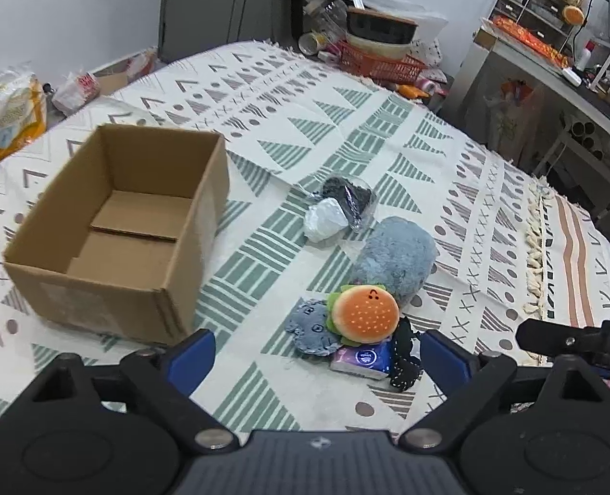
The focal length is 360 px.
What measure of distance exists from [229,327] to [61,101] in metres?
1.33

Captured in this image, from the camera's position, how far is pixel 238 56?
2.194 ft

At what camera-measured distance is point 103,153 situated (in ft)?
1.17

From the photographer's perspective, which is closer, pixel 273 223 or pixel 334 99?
pixel 273 223

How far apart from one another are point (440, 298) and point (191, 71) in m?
0.58

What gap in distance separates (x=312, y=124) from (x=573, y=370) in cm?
53.7

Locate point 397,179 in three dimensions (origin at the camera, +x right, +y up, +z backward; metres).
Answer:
(0.131, 0.096, -0.490)

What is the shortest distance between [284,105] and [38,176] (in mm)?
408

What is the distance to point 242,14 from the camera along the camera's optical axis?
121.8 cm

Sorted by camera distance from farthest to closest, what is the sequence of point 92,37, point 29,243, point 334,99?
1. point 92,37
2. point 334,99
3. point 29,243

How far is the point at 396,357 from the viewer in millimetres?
306

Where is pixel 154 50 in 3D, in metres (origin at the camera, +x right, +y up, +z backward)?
(-0.726, 0.936, -1.411)

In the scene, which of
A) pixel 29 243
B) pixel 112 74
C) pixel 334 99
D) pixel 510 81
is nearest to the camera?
pixel 29 243

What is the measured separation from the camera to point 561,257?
0.49 m

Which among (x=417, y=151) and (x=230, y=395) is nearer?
(x=230, y=395)

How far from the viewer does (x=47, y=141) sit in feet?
1.37

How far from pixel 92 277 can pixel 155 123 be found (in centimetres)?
25.9

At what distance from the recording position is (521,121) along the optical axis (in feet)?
2.69

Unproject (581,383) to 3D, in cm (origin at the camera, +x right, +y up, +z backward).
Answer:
(7.3, -3.6, -6.8)

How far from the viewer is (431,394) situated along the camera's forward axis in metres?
0.30

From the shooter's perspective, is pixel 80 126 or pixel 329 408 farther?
pixel 80 126

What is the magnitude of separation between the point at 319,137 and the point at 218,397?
40.8 cm

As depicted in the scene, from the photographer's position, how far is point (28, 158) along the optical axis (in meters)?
0.39
